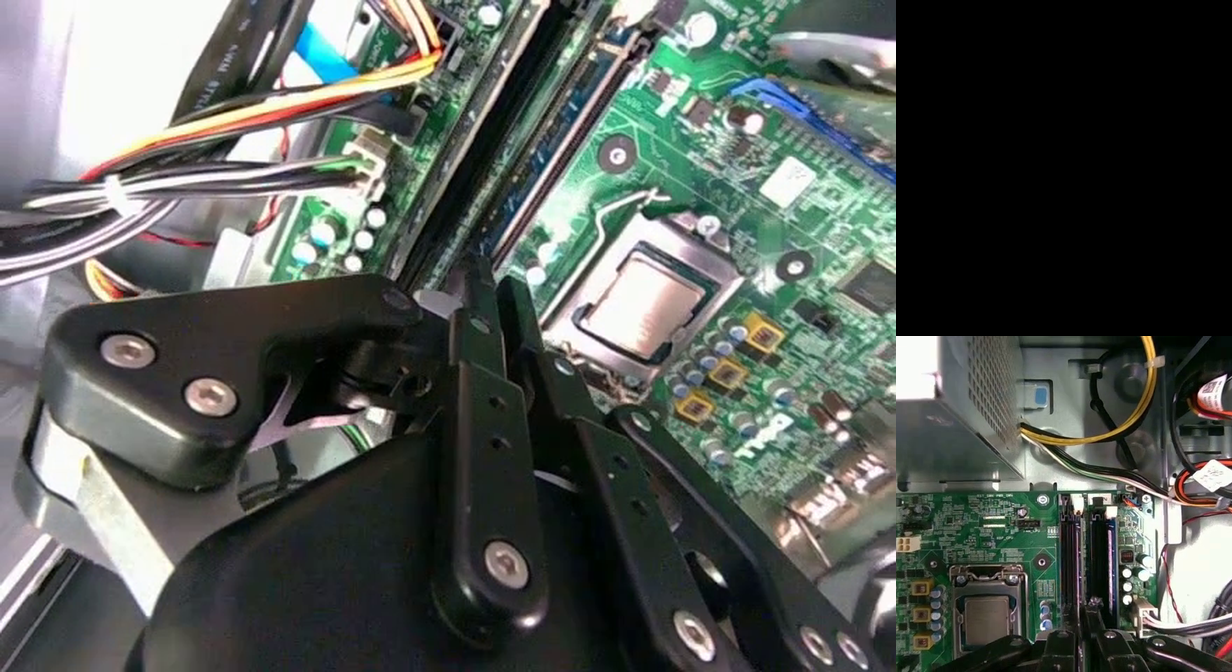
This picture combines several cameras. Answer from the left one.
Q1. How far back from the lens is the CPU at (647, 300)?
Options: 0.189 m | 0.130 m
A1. 0.189 m

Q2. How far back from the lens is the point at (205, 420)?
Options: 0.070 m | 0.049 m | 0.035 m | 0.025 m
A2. 0.070 m

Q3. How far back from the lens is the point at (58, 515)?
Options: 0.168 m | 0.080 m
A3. 0.080 m

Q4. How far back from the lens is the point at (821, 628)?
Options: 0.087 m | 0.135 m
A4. 0.087 m

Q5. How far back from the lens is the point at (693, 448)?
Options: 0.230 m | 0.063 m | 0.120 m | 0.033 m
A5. 0.230 m

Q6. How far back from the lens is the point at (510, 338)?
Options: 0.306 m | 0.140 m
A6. 0.140 m

